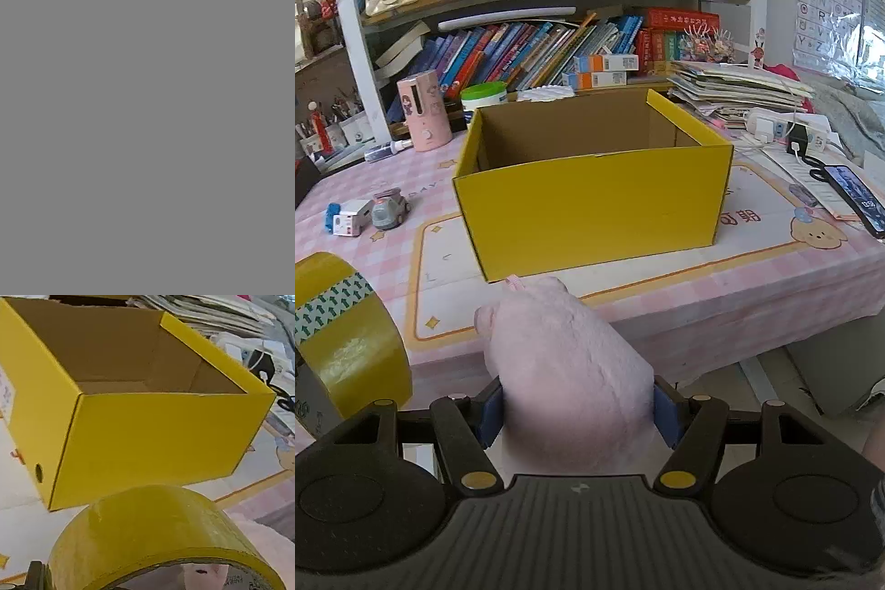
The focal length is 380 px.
From where the camera stands, is the surface at (100, 415) or the surface at (262, 323) closer? -> The surface at (100, 415)
Is the separation between the surface at (18, 575) and the camera under 22 inches? -> Yes
I need to know which is nearer the camera, the surface at (112, 439) or the surface at (276, 490). -> The surface at (112, 439)
Report the depth value at the surface at (166, 347). -> 21.2 inches
